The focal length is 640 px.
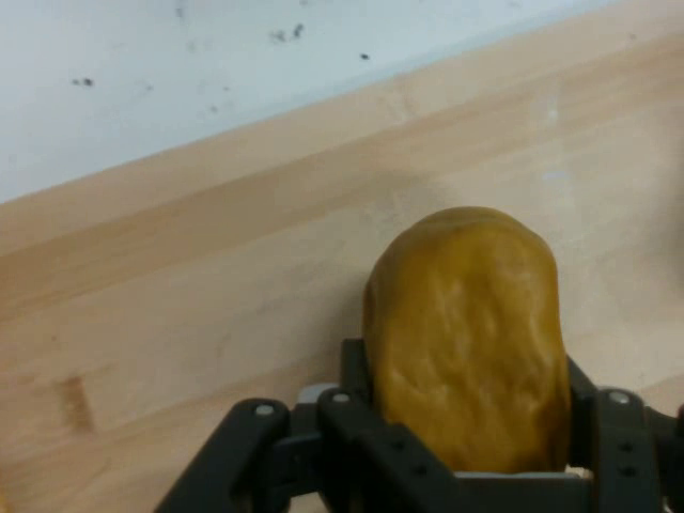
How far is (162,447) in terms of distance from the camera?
22.5cm

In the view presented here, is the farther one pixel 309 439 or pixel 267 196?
pixel 267 196

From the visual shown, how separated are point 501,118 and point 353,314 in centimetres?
9.5

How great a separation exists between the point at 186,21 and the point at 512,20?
13.5 cm

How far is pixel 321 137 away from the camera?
0.246 meters

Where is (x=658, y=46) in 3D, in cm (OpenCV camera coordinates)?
(12.4, -8.2, 25.6)

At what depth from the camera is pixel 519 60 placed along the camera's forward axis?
258 mm

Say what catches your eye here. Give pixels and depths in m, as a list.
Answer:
- potato [464, 330]: 0.142 m

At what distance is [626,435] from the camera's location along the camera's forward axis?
115mm

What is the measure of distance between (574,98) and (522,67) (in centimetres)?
2.3

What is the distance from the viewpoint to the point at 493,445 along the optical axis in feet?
0.447

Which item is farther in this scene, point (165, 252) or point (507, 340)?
point (165, 252)

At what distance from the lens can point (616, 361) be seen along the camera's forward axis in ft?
0.754

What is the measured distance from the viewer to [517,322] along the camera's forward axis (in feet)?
0.462

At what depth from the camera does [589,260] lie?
238 mm

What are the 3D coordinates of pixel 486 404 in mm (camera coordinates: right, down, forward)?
(31, 32, 139)

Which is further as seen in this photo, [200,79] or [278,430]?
[200,79]

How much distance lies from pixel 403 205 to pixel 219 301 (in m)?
0.076
